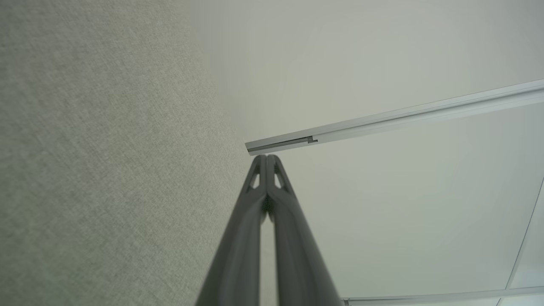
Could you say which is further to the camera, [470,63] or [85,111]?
[470,63]

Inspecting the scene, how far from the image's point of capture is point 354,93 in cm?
65.1

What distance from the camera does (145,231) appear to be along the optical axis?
16.6 cm

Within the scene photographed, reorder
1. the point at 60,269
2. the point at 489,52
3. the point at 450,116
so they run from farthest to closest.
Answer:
the point at 450,116
the point at 489,52
the point at 60,269

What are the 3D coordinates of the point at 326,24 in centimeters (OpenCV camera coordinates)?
(14.3, -32.7, 56.4)

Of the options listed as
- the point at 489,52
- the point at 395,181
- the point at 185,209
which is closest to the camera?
the point at 185,209

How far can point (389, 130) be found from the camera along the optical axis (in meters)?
0.699

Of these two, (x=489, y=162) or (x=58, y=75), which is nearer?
(x=58, y=75)

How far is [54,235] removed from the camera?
11.2 cm

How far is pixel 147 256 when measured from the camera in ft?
0.535

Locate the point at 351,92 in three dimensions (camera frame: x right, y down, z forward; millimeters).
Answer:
(244, -161, 649)

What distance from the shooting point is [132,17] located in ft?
0.672

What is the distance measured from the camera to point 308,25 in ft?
1.871

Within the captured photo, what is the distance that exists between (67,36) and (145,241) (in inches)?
6.47

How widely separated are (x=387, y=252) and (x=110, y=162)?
45.41 inches

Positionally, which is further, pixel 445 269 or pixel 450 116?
pixel 445 269

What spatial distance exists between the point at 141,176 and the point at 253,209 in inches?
5.83

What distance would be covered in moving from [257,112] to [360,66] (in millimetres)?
348

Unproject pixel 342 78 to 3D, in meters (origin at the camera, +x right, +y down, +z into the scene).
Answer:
(0.210, -0.199, 0.631)

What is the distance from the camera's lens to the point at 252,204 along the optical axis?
73 millimetres

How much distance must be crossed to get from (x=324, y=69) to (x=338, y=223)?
662mm

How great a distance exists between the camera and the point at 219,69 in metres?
0.653

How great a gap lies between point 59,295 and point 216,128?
0.242 m
